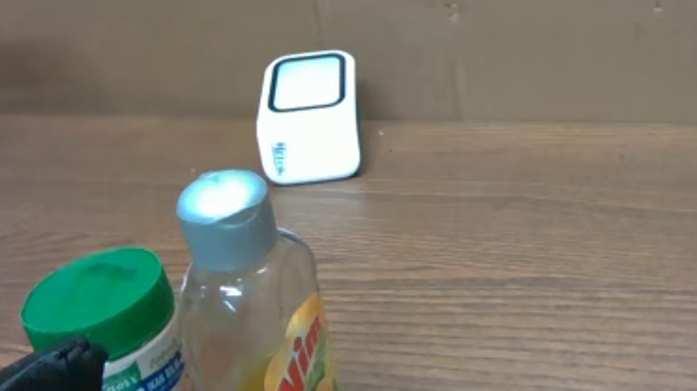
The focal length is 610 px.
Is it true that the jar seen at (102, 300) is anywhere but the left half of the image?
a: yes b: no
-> b
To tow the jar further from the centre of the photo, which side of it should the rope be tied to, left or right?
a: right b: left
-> b
